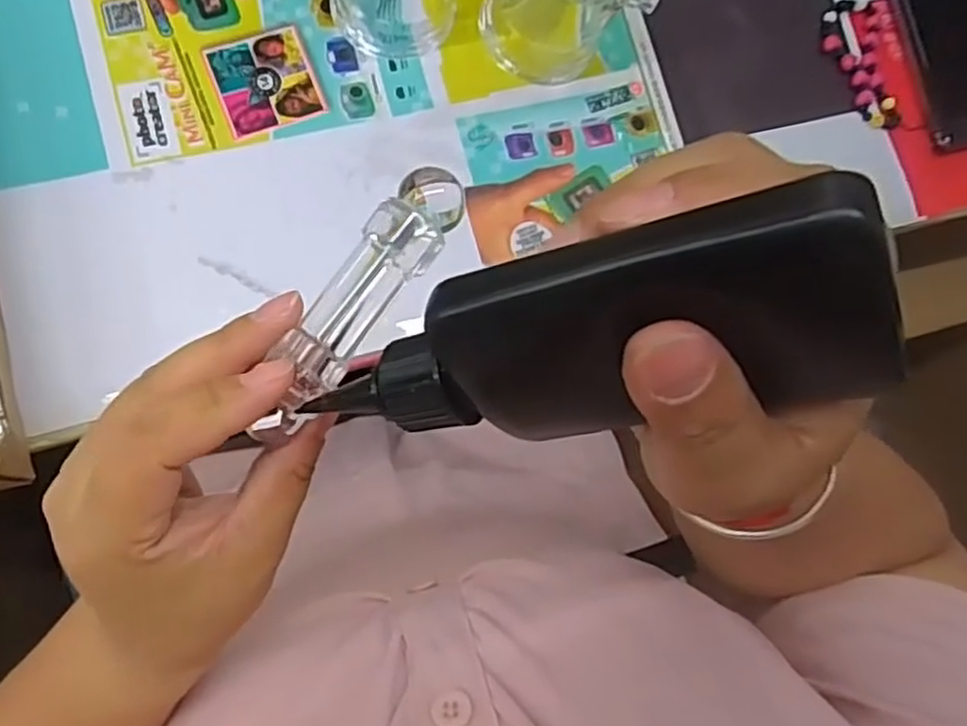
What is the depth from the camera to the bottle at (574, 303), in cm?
16.7
